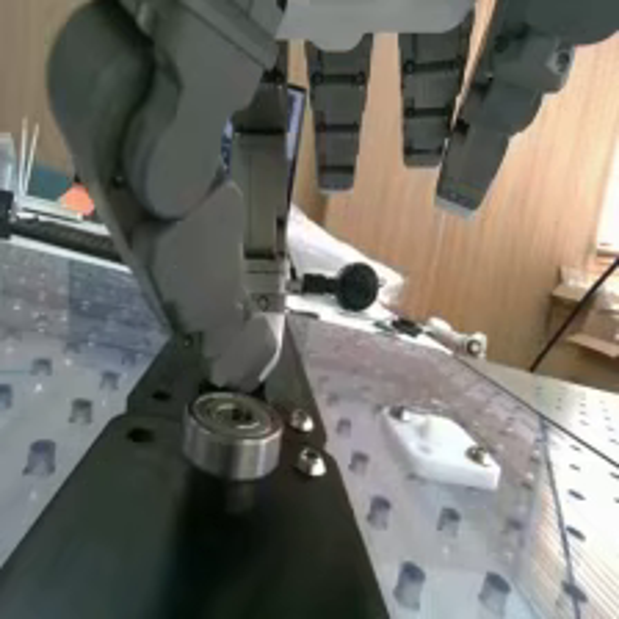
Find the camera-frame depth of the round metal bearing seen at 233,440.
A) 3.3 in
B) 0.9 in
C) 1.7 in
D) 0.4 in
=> A)
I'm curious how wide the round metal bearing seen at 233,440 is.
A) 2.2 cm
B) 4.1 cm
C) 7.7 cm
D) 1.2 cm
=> A)
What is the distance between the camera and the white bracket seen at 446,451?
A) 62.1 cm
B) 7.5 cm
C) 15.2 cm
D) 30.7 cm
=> C)
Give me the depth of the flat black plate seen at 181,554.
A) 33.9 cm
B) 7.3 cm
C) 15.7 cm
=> B)
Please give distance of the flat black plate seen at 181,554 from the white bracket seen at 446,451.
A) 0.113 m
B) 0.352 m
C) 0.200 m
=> A)
